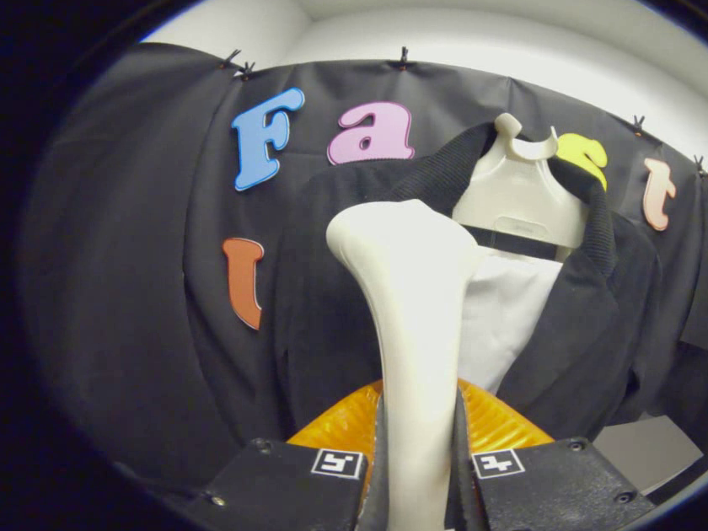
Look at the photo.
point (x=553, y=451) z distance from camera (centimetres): 4.7
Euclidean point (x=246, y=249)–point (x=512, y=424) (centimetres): 41.4
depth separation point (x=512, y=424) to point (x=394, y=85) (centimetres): 23.9
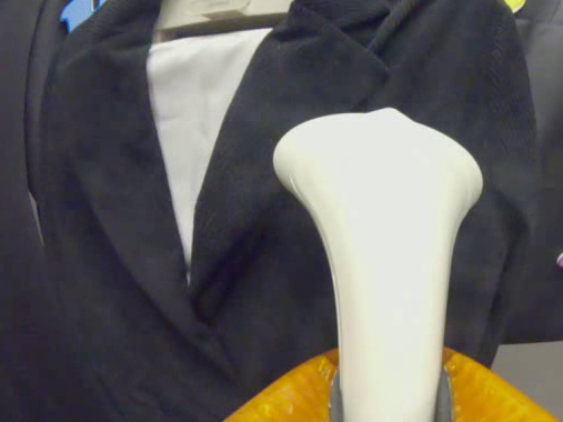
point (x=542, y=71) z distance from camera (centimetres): 52.4
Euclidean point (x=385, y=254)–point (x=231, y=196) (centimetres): 12.0
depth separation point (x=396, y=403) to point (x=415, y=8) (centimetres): 10.2
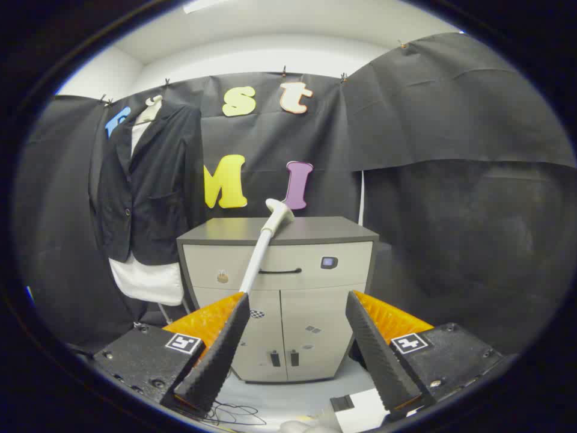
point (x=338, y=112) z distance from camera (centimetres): 103.9
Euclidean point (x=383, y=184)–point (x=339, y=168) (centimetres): 29.6
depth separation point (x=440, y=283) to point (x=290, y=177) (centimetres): 52.5
